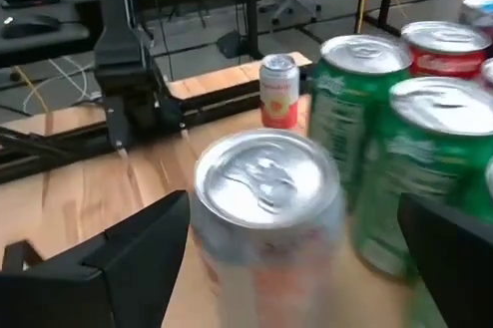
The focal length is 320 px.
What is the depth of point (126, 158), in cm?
53.3
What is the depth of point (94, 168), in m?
0.515
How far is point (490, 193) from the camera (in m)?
0.124
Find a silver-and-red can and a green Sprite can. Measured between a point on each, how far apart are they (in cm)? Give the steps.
Silver-and-red can: at (279, 75), depth ≈ 51.2 cm
Green Sprite can: at (446, 122), depth ≈ 15.1 cm
Difference in the image plane ≈ 12.5 cm
Depth difference = 51.2 − 15.1 = 36.1 cm
Straight-line distance = √(difference in the image plane² + depth difference²) = √(12.5² + 36.1²) = 38.2 cm
